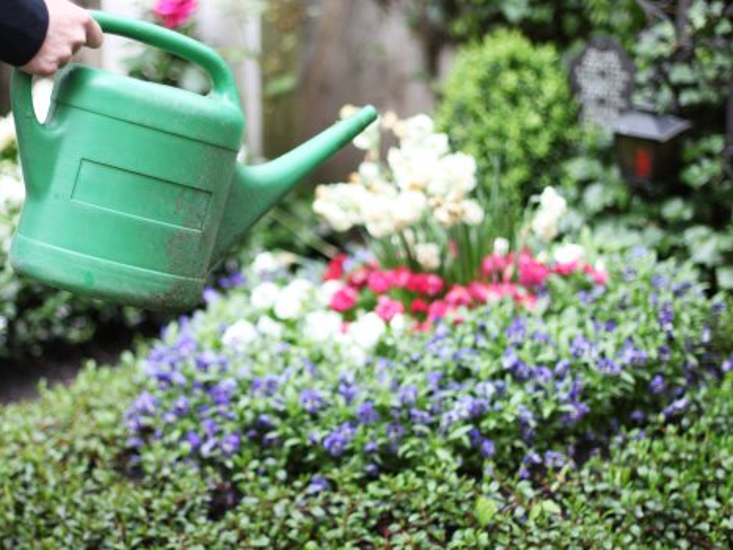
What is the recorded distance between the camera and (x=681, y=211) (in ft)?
11.7

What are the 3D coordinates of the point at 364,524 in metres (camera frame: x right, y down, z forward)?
(0.00, 0.50, 2.37)

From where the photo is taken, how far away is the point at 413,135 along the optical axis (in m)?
3.22

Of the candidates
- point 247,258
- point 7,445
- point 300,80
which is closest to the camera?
point 7,445

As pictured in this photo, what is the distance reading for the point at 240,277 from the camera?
155 inches

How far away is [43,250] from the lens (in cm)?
174

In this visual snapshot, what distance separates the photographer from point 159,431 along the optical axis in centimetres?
276

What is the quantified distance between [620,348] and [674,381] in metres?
0.19

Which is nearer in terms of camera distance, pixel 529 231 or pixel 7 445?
pixel 7 445

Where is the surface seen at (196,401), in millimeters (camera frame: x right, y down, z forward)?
(-408, 305, 2800)

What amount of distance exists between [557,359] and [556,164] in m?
1.34

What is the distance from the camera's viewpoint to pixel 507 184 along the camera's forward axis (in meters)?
3.87

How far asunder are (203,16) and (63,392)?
2.09 metres

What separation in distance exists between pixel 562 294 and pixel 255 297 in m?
0.84

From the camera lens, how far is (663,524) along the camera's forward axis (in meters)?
2.37

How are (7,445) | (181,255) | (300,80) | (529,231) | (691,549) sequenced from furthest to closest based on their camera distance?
(300,80) → (529,231) → (7,445) → (691,549) → (181,255)

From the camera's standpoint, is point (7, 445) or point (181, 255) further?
point (7, 445)

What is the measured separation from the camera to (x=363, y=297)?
3.36 metres

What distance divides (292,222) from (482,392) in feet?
6.92

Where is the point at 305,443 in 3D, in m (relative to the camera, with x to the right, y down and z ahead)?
(-0.14, 0.37, 2.58)

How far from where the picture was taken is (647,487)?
2.49 meters

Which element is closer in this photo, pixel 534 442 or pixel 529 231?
pixel 534 442

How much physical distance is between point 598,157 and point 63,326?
182 cm
